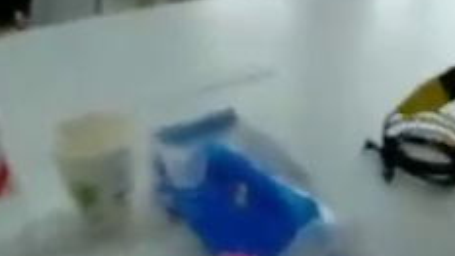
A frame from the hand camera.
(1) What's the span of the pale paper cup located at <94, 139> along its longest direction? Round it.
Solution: 0.09 m
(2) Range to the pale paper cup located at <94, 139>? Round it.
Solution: 0.34 m
